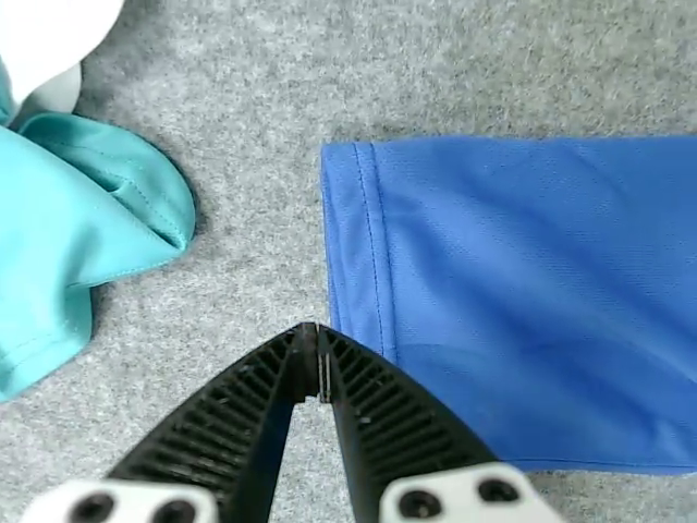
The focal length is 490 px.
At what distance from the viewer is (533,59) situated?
172mm

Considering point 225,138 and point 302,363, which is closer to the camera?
point 302,363

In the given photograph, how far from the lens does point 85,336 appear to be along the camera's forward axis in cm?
20.1

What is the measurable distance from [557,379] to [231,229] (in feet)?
0.495

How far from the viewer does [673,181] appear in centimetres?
18.4

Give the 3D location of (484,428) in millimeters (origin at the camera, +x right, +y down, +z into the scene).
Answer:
(65, 77, 220)

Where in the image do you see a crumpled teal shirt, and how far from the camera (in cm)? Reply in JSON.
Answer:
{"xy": [76, 229], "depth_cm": 16.1}

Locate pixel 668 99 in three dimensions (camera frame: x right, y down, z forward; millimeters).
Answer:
(117, -55, 176)

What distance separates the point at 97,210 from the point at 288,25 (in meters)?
0.088

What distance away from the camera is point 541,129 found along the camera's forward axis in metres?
0.180

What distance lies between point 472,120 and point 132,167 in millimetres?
120

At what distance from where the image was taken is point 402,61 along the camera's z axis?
173mm

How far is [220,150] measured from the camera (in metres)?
0.183

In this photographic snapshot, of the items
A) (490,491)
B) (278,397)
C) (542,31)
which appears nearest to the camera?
(490,491)

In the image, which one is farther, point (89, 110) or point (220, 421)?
point (89, 110)

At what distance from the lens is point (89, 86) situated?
0.175 meters

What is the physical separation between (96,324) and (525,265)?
0.177 meters

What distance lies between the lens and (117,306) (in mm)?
205
